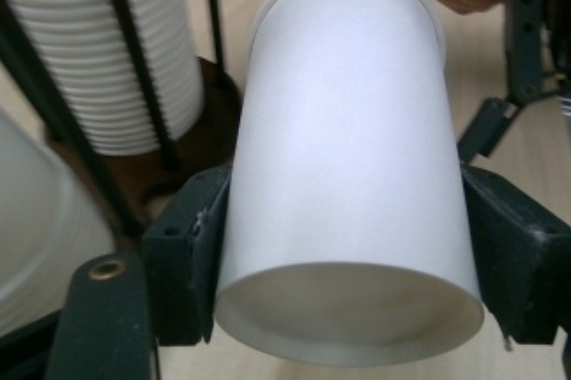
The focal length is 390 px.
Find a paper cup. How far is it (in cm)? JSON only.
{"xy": [349, 283], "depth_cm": 6.5}
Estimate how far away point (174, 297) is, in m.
0.07
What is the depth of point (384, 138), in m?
0.07
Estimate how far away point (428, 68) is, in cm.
8.8
